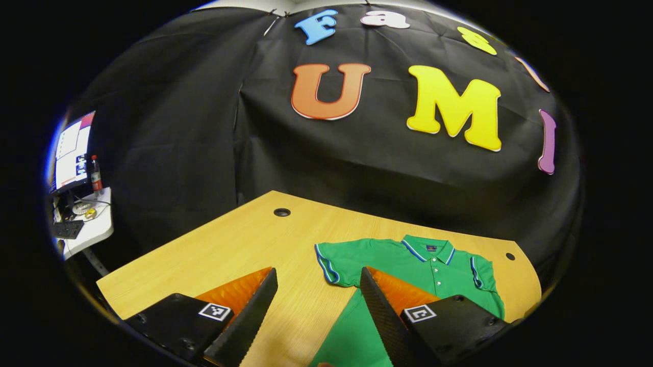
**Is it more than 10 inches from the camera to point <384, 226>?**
yes

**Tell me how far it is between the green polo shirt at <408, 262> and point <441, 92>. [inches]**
approximately 23 inches

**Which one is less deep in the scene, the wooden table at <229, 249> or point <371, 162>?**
the wooden table at <229, 249>

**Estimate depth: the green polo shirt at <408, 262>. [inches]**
approximately 11 inches

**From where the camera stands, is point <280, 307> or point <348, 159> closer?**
point <280, 307>

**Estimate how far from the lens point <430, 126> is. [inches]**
approximately 16 inches

